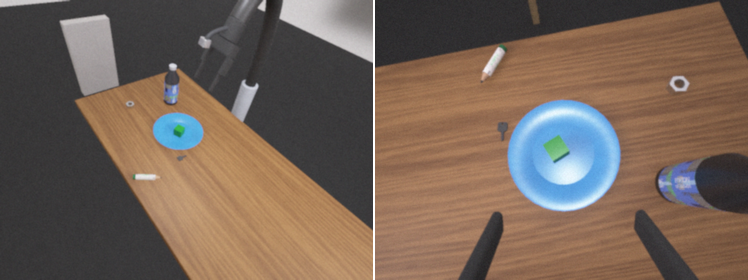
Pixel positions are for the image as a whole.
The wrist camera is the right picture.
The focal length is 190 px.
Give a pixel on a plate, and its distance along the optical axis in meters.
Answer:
(573,170), 0.349 meters

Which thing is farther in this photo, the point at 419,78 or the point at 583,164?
the point at 419,78

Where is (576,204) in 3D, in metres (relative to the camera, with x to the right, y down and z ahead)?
(0.026, 0.112, 0.324)

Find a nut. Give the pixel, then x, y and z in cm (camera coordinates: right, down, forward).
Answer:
(680, 83), at (23.8, -11.3, 37.9)

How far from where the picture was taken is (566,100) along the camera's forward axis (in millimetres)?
390

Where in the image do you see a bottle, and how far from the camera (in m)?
(731, 183), 0.192 m

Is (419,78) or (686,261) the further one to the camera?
(419,78)

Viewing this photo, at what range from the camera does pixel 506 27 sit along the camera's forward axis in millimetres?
1599

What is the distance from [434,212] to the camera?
347 mm

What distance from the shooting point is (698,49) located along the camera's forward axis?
402mm

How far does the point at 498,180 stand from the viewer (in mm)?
356

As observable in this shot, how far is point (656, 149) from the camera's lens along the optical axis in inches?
13.96

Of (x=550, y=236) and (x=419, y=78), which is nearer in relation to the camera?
(x=550, y=236)

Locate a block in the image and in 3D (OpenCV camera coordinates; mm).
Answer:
(556, 148), at (-9, 16, 325)

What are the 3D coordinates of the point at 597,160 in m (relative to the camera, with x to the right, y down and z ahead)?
(0.066, 0.039, 0.349)

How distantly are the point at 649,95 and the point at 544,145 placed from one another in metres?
0.239

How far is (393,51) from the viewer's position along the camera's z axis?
5.262 ft

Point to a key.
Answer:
(502,128)

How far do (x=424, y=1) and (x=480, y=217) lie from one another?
7.585 feet

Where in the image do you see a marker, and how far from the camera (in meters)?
(493, 62), 0.403 meters

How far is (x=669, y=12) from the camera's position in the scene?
1.409 feet

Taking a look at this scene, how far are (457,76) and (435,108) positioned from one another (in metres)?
0.087

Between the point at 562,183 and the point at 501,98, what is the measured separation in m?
0.223
